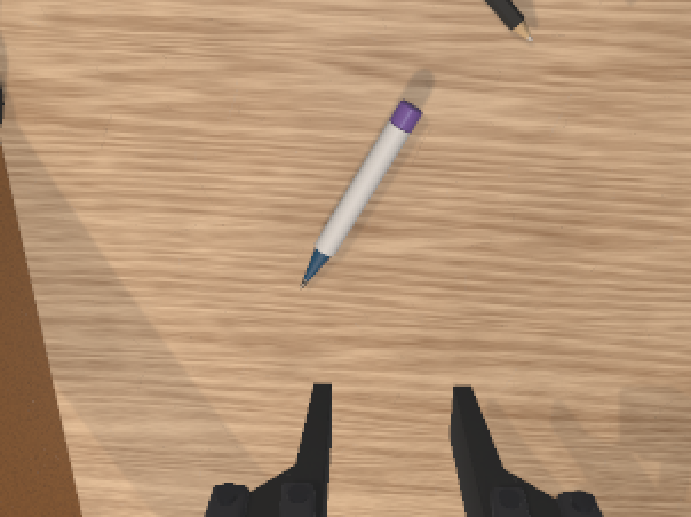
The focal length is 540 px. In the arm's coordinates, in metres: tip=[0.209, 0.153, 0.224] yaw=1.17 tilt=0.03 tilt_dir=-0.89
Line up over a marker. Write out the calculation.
Marker: pixel (364, 186)
Where the gripper would land: (380, 184)
Offset right in the image ≈ -0.009 m
Offset up in the image ≈ 0.004 m
Image right, in the arm's axes = (cos(yaw), sin(yaw)) = (cos(1.17), sin(1.17)) = (0.390, 0.921)
Image up, in the arm's axes = (-sin(yaw), cos(yaw)) = (-0.921, 0.390)
Move = offset right × image right + offset up × image up = -0.009 × (0.390, 0.921) + 0.004 × (-0.921, 0.390) = (-0.007, -0.007) m
Target = tip + move = (0.209, 0.153) + (-0.007, -0.007) = (0.202, 0.146) m
Distance to move = √((-0.007)² + (-0.007)²) = 0.010 m
Lined up to begin with (within 0.02 m)? 0.010 < 0.02, so yes
